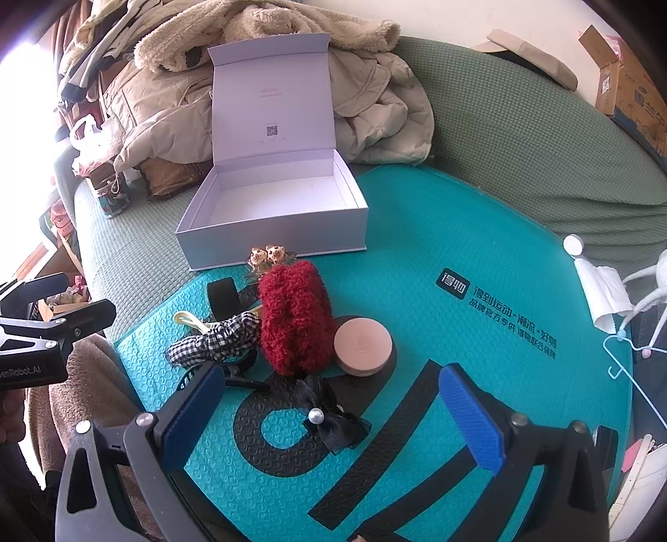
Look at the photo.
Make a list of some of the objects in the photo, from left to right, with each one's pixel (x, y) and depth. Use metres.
1. black white checkered headband: [233, 337], 0.193 m
2. white cardboard box: [278, 176], 0.433 m
3. red fluffy headband: [298, 326], 0.181 m
4. black bow hair clip: [339, 430], 0.150 m
5. pink round compact: [362, 346], 0.213 m
6. beige jacket: [383, 114], 0.423 m

